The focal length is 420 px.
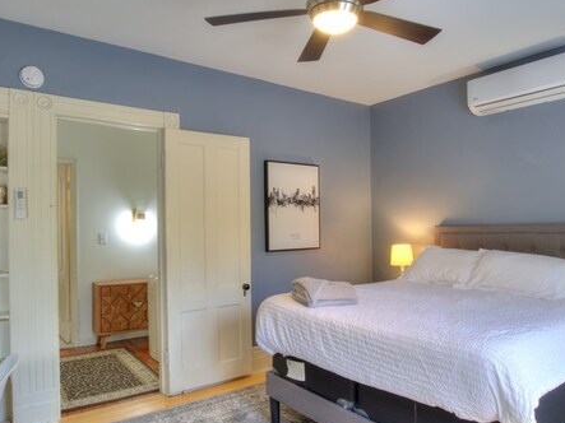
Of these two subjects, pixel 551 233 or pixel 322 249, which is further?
pixel 322 249

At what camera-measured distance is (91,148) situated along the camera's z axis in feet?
15.7

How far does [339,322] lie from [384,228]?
8.60 feet

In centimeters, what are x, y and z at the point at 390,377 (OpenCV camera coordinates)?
(51, 78, 196)

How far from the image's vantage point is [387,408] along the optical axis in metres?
2.03

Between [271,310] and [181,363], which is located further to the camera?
[181,363]

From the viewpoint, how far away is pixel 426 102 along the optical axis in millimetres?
4308

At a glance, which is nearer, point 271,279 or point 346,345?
point 346,345

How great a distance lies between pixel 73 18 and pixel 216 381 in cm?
289

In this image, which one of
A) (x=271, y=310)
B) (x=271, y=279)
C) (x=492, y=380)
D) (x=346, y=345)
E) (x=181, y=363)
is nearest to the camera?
(x=492, y=380)

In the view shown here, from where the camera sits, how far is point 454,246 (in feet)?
13.0

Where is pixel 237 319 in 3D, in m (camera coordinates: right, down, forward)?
(-0.39, 0.94, 3.62)

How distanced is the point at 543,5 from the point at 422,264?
2.02 meters

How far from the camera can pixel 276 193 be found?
13.1 ft

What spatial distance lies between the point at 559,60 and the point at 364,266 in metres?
2.61

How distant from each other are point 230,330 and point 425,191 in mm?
2380

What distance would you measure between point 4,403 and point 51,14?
8.39 ft

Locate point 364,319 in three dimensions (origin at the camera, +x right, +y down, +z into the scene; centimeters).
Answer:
(43, 57, 222)

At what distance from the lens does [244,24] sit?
2878 millimetres

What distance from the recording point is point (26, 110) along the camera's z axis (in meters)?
2.77

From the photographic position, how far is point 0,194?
2699 mm

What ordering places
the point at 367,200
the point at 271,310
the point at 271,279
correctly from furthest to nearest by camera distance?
the point at 367,200 > the point at 271,279 > the point at 271,310

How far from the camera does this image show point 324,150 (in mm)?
4449
